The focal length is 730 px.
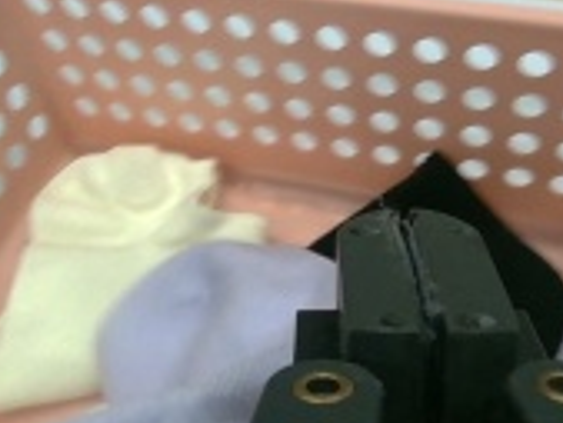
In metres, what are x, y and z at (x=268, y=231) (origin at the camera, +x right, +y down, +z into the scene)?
(-0.004, 0.007, 0.260)

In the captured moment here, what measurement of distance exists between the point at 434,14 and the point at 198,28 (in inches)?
3.06

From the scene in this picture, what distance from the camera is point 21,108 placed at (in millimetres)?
275

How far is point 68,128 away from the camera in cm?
29.4

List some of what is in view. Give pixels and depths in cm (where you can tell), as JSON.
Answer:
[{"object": "black sock", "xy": [458, 194], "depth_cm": 23.2}, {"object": "pink perforated basket", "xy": [434, 31], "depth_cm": 20.1}, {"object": "cream sock", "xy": [104, 238], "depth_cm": 25.4}, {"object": "lavender sock", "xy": [191, 338]}]

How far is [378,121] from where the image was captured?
0.235 m

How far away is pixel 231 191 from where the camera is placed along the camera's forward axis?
0.275 meters

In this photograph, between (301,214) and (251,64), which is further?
(301,214)

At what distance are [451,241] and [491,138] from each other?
0.420ft

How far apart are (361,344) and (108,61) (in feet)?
0.676

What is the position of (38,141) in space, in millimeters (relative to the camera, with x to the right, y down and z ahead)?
(-91, -26, 284)

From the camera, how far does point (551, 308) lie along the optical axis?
21.2cm

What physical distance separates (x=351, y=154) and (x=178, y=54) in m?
0.067

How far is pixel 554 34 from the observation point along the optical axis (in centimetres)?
18.8

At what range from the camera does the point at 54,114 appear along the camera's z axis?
0.948 ft

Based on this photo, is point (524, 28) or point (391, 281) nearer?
point (391, 281)

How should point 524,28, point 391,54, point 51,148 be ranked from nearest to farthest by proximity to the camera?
point 524,28
point 391,54
point 51,148

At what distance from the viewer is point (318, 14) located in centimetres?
21.2
